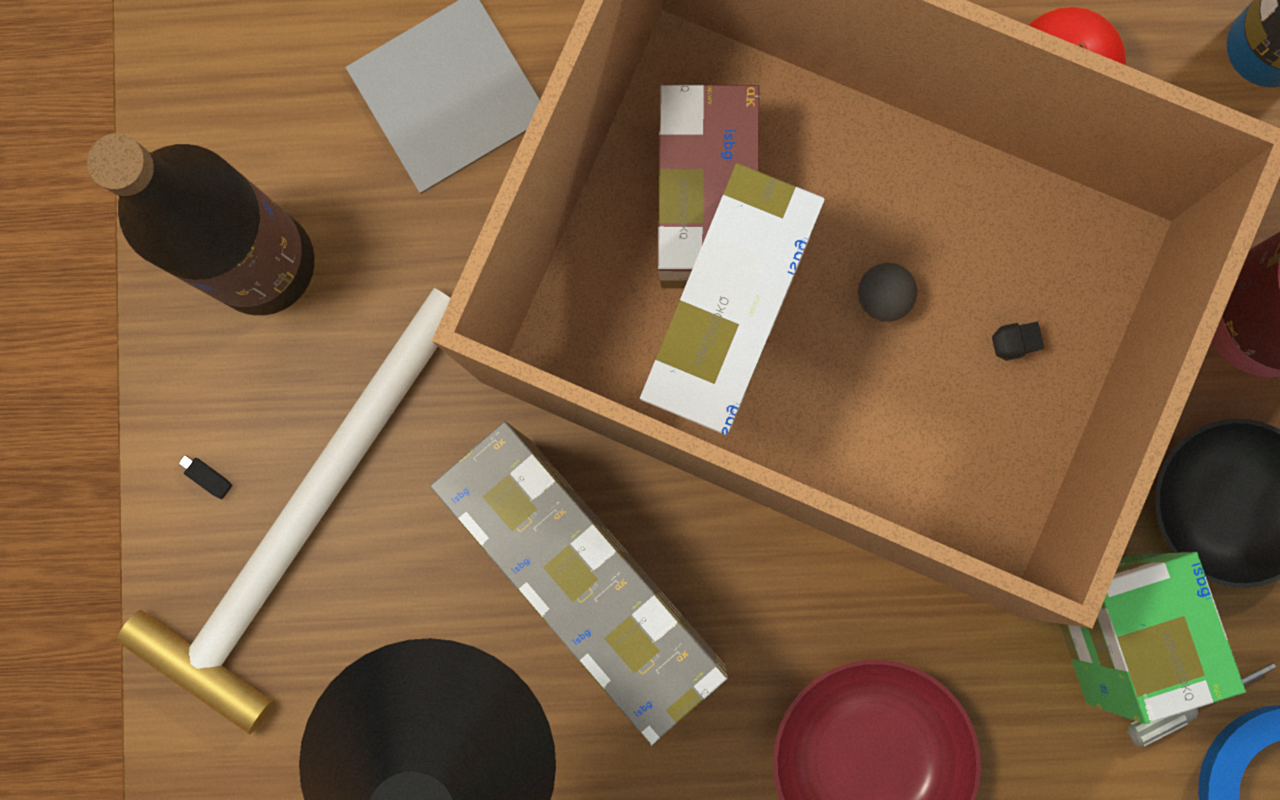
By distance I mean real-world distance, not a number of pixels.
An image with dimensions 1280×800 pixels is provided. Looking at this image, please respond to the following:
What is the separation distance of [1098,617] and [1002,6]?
17.34 inches

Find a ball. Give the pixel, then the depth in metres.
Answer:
(887, 292), 1.156 metres

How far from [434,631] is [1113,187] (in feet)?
1.804

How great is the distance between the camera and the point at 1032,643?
117.1 centimetres

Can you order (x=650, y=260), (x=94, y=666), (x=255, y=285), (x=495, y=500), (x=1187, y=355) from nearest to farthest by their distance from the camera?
(x=1187, y=355)
(x=495, y=500)
(x=255, y=285)
(x=650, y=260)
(x=94, y=666)

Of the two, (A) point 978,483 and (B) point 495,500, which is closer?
(B) point 495,500

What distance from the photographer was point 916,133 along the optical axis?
1.206 meters

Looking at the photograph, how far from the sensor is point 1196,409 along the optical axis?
1.183 m

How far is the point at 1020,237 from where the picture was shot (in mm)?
1196

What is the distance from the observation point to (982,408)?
1.185 meters

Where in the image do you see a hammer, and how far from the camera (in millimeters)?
(283,541), 1172 millimeters

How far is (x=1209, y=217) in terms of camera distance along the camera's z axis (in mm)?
1069

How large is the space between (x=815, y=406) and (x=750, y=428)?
0.047 m

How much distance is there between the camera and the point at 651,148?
121.2 centimetres

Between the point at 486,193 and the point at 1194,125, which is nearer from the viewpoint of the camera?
the point at 1194,125

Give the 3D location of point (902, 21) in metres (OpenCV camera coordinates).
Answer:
(0.157, -0.226, 1.040)

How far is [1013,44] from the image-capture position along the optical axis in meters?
0.999

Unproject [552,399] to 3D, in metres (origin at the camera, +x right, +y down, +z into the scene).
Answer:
(-0.052, 0.000, 1.034)

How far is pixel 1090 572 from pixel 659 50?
483mm
